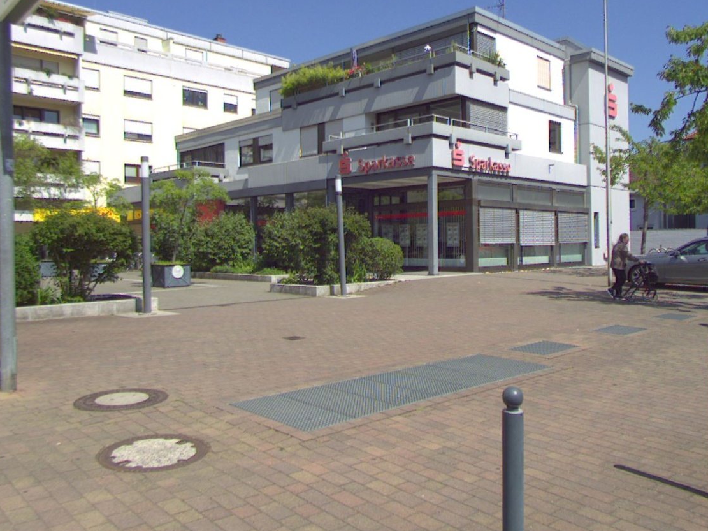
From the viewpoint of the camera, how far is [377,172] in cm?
2236

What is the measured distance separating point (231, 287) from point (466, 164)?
29.3 feet

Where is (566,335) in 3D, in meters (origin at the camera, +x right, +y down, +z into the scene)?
(3.11, 0.99, 9.38)

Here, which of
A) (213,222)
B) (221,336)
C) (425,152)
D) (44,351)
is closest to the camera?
(44,351)

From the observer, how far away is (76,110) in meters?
36.4

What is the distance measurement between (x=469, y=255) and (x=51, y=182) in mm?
19178

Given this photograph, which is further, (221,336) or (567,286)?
(567,286)

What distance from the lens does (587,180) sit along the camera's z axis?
28263 mm

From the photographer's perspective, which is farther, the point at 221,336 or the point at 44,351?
the point at 221,336

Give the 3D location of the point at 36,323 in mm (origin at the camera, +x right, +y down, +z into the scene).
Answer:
(-5506, 964, 10951)

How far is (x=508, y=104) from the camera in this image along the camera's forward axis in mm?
24503

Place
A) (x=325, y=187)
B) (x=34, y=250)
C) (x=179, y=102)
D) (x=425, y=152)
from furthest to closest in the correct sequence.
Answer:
(x=179, y=102), (x=325, y=187), (x=425, y=152), (x=34, y=250)

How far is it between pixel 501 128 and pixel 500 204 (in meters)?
2.77

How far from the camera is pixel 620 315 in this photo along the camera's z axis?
11.6 meters

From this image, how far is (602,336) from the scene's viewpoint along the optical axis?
9362mm

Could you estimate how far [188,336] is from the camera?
898cm

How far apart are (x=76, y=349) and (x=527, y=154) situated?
2027 centimetres

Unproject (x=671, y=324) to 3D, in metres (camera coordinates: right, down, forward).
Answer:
(5.28, 0.93, 10.62)

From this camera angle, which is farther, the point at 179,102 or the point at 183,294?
the point at 179,102

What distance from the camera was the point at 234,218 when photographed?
26613 millimetres

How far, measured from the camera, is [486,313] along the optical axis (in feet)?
38.7

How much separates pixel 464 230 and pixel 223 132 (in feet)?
50.3

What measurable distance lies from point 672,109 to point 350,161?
12.5 m
